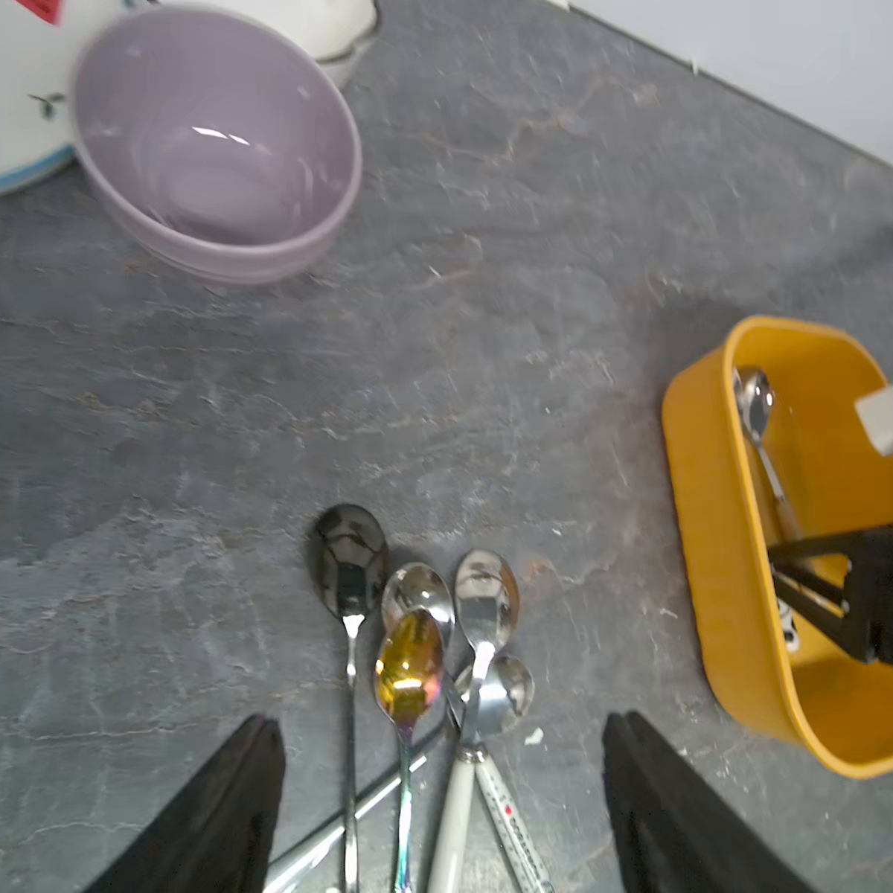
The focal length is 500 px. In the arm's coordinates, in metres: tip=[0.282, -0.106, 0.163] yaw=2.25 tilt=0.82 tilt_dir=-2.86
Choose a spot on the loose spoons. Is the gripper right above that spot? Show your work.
Loose spoons: at (411, 672)
Where the gripper would land: (313, 655)
Gap right in the image ≈ 0.043 m
Gap up in the image ≈ -0.008 m
Image right, in the arm's axes = (cos(yaw), sin(yaw)) = (cos(2.25), sin(2.25)) = (-0.628, 0.778)
Image up, in the arm's axes = (-sin(yaw), cos(yaw)) = (-0.778, -0.628)
Move = gap right · image right + gap up · image up = 0.043 · (-0.628, 0.778) + (-0.008) · (-0.778, -0.628) = (-0.021, 0.038) m
Goal = tip + move = (0.282, -0.106) + (-0.021, 0.038) = (0.261, -0.068) m
Distance to move = √((-0.021)² + 0.038²) = 0.043 m
Lined up (within 0.02 m)? 0.043 ≥ 0.02, so no
